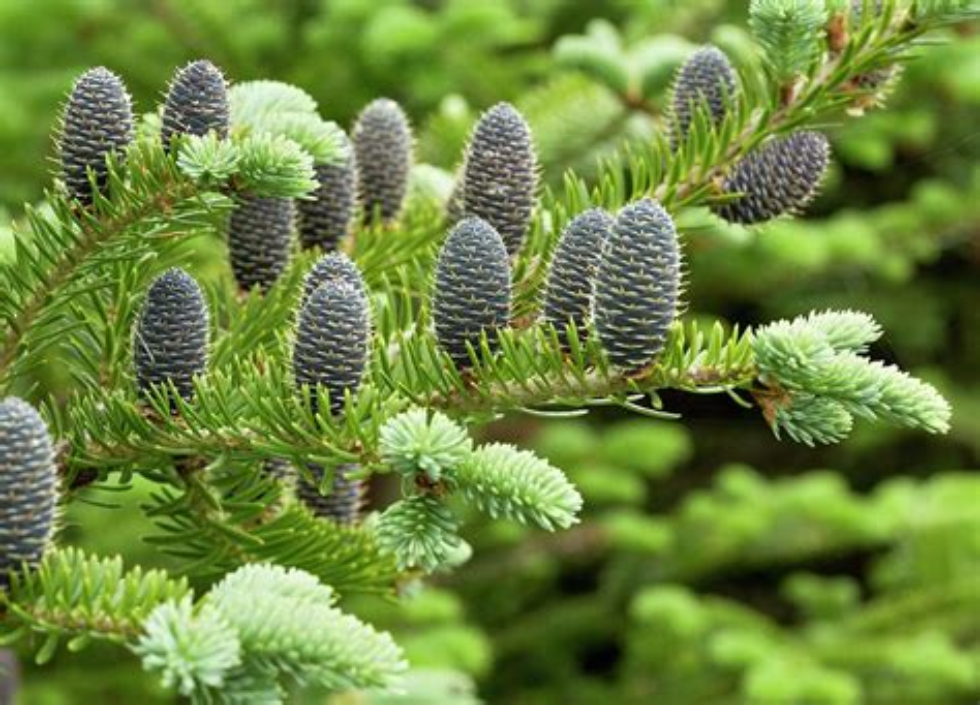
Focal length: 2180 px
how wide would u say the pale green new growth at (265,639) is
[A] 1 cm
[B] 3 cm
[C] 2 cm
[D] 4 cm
D
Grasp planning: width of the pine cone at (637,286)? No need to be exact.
3 cm.
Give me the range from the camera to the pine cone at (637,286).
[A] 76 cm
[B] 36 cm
A
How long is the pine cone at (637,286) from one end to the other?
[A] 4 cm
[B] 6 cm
B
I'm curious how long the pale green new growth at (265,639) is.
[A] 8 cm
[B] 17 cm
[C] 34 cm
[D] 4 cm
A
